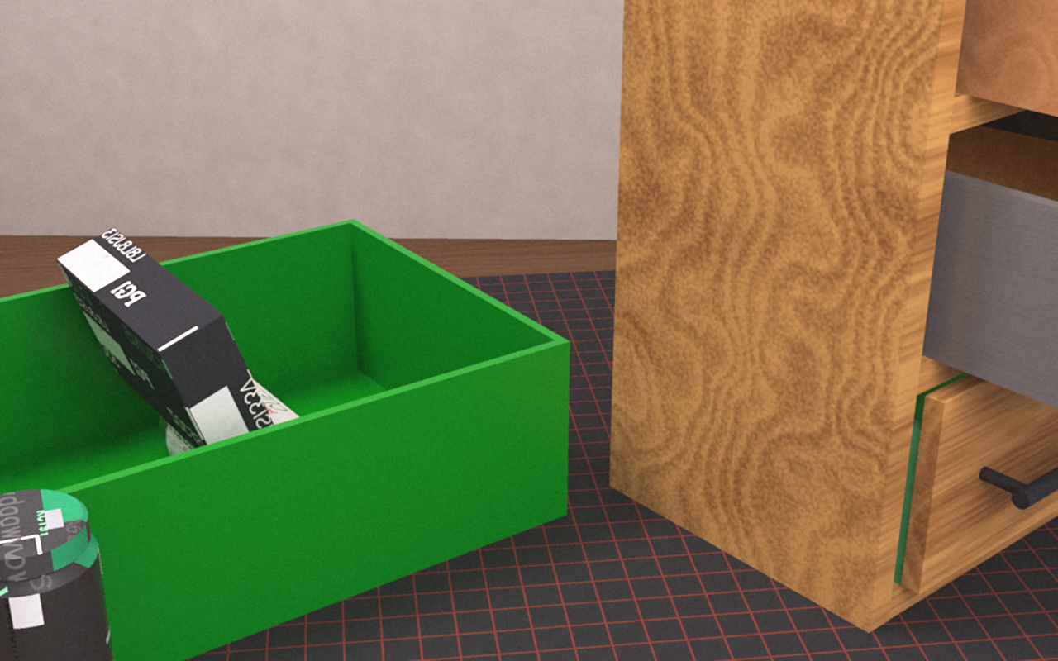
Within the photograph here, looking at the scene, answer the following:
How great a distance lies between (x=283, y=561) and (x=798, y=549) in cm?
29.0

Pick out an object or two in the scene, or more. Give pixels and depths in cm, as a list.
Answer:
- box [164, 340]: 80.8 cm

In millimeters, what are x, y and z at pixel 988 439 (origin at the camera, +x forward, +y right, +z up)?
(812, 252, -60)

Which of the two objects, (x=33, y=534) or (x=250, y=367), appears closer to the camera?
(x=33, y=534)

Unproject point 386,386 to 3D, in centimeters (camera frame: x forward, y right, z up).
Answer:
(108.0, -10.4, -4.1)

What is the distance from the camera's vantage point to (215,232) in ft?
10.458

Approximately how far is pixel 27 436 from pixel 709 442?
17.63 inches

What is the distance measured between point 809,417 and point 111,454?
47.3 centimetres

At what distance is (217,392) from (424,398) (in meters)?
0.116

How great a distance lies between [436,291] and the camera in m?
0.986

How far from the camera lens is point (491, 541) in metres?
0.898

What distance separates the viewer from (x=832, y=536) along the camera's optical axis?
819 millimetres

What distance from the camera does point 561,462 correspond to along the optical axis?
911 mm

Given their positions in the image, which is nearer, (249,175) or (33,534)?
(33,534)

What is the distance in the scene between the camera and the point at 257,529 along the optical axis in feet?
2.597

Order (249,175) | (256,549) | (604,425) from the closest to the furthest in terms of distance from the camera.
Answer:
(256,549)
(604,425)
(249,175)

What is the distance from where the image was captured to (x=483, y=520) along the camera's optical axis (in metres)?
0.889

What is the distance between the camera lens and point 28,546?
0.645m
